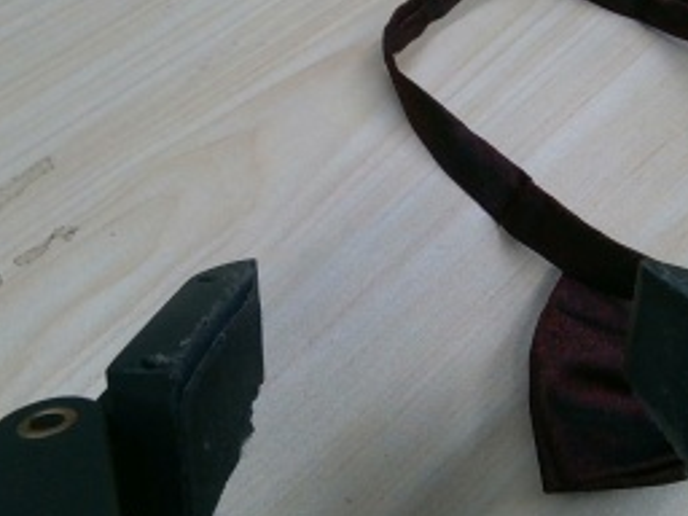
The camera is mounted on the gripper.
How much more distant from the viewpoint is the point at (63, 14) than the point at (407, 256) in centimetres? Number only.
Answer:
5.9
Which is nearest the camera out of the point at (30, 162) and the point at (337, 291)?
Answer:
point at (337, 291)
what depth is the point at (100, 267) at
Report lengths in centimetres. Number only.
Answer:
16.2
Distance from the point at (485, 399) to the point at (63, 14) in centimetres? Number only.
Answer:
19.1
What distance separates the point at (485, 399) from the camera in centimetres? Number only.
Answer:
13.3
Please report the distance between the lens and the point at (374, 213). Report lengths in centimetres. Number only.
Answer:
15.9
